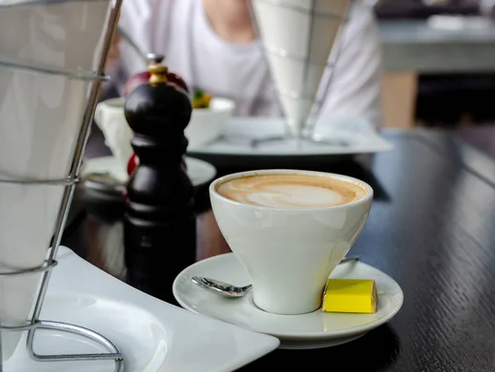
### Given the white bowl in background and the yellow wrapped chocolate, return the one farther from the camera.
The white bowl in background

### Please tell me the depth of the white saucer located at [286, 324] as seen from the camera. A rough figure will do.
70cm

### Could you work out the distance between the white coffee cup located at [289, 242] and the metal spoon located at [238, 290]? A rough figure will do.
7cm

### The black pepper grinder located at [158, 186]: how much farther than the metal spoon located at [238, 290]? A rough figure will do.
15cm

